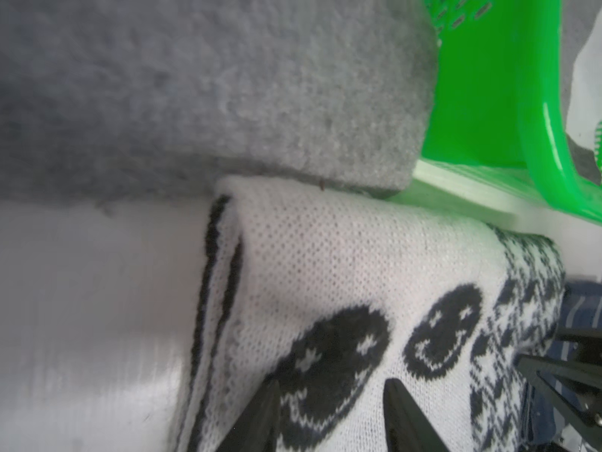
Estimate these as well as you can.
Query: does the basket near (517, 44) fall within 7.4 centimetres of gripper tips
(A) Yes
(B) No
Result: (B) No
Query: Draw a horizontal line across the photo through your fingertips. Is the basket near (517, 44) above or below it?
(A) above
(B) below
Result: (A) above
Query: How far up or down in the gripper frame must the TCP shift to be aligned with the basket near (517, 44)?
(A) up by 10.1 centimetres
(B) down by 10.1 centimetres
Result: (A) up by 10.1 centimetres
